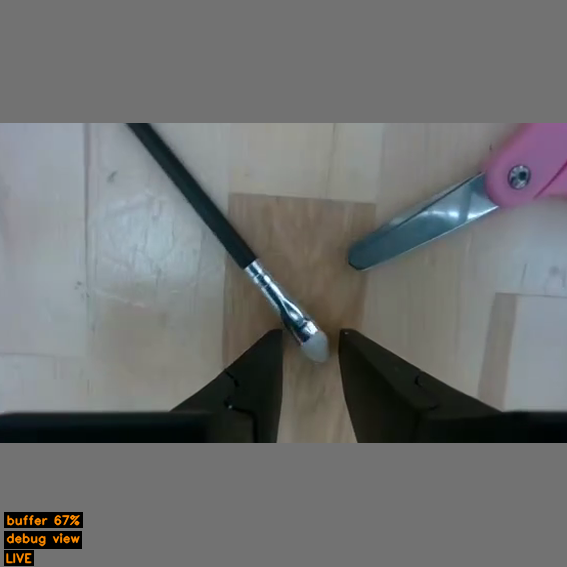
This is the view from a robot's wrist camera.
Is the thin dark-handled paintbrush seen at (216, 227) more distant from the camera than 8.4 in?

No

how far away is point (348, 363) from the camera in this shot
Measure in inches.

3.7 in

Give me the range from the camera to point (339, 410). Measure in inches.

4.5 in

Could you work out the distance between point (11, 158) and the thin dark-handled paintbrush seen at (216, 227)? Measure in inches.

2.5 in

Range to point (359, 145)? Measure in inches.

4.1 in

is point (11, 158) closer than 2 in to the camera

No

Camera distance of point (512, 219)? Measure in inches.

4.3 in

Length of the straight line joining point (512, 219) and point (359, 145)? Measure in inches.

2.2 in

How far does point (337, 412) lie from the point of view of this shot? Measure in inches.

4.5 in

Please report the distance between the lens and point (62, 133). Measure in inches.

3.9 in

